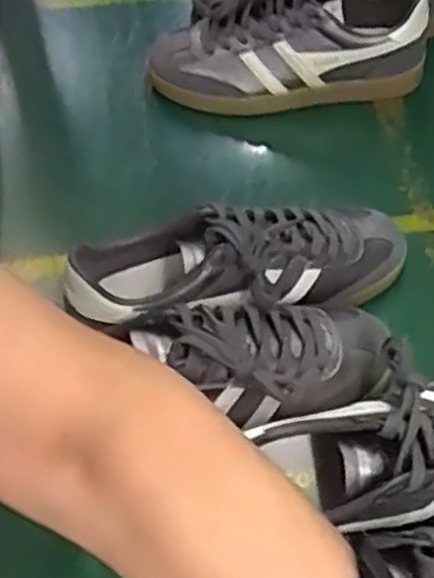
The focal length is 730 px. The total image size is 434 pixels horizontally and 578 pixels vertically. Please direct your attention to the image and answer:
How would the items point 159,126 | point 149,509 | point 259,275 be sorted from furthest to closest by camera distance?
point 159,126
point 259,275
point 149,509

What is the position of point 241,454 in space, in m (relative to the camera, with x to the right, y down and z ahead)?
(0.009, 0.060, 0.269)

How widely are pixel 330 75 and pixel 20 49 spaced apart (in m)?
0.354

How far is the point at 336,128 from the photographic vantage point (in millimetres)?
752

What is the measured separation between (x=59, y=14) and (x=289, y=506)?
0.702m

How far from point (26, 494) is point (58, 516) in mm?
16

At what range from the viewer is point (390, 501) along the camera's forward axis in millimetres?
417

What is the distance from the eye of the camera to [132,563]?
271 millimetres

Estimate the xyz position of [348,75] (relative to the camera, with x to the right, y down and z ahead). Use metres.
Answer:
(0.125, -0.203, 0.683)

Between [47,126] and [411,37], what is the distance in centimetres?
37.3

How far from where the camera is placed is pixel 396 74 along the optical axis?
68.8cm

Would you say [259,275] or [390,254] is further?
[390,254]

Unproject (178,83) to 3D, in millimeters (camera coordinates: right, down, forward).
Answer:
(-37, -200, 714)

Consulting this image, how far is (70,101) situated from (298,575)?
0.623m

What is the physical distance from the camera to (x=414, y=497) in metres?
0.419

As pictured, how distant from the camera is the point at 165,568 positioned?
0.263m

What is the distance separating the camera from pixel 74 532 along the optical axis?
0.274 metres

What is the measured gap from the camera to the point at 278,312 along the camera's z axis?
1.706ft

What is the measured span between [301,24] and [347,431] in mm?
403

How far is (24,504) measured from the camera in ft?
0.882

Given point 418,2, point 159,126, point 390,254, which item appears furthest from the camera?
point 159,126

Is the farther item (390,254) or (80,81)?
(80,81)

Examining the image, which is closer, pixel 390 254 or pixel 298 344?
pixel 298 344
